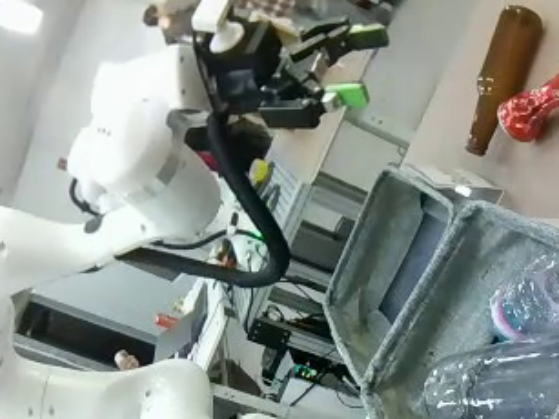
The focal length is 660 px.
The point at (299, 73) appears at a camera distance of 65 cm.
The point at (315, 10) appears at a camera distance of 466 cm.
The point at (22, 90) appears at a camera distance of 460 cm.
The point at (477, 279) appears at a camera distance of 62 cm.
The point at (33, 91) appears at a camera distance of 482 cm.
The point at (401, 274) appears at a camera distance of 90 cm.
